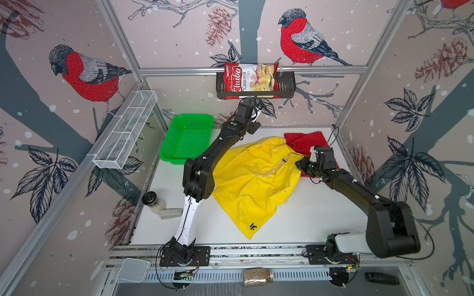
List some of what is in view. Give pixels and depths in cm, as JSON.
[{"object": "red Chuba chips bag", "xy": [242, 81], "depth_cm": 89.2}, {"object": "black-capped white bottle", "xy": [150, 198], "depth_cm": 79.2}, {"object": "white wire mesh basket", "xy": [142, 102], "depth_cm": 92.9}]
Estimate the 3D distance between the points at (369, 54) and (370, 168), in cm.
59.0
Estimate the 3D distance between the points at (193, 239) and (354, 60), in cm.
111.7
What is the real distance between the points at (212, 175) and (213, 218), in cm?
36.8
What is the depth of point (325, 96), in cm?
110.4
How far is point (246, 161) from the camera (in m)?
1.034
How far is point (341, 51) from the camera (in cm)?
90.3
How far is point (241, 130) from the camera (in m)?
0.690
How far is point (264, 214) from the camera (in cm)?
85.3
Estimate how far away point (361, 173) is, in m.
1.034
